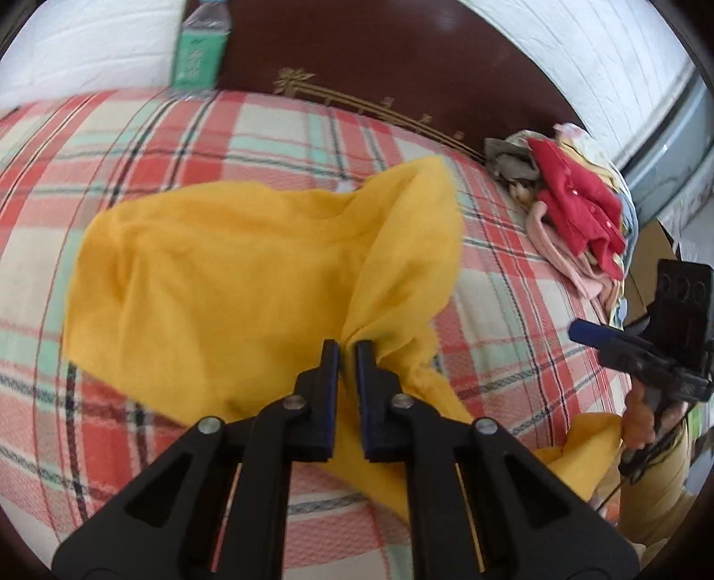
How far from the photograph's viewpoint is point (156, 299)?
0.420ft

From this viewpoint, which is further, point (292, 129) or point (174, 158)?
point (292, 129)

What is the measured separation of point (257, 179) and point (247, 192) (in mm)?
45

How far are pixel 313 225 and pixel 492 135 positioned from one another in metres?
0.45

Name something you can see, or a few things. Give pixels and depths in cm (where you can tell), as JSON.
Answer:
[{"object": "green-labelled water bottle", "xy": [198, 48]}, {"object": "yellow garment", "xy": [232, 277], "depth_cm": 15.1}, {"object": "plaid bed cover", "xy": [512, 285], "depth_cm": 28.6}, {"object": "dark wooden headboard", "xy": [401, 58], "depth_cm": 29.9}, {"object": "red cardigan", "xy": [575, 209], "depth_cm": 30.7}]

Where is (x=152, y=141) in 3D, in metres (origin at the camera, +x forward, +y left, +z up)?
(0.188, 0.189, 0.136)

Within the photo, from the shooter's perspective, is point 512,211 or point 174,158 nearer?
point 174,158

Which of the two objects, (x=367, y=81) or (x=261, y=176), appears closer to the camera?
(x=261, y=176)

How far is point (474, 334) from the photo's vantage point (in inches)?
8.87

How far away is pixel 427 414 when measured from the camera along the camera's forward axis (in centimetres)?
7.1

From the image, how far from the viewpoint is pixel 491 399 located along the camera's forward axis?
0.639 ft

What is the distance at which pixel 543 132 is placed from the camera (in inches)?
15.75

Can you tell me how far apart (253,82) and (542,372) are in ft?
1.70

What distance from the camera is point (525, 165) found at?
1.177 ft

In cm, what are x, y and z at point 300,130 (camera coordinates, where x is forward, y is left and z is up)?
(27.5, 5.4, 17.4)

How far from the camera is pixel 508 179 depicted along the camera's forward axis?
1.270ft

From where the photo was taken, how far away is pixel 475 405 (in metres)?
0.19

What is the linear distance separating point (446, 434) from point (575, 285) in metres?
0.46
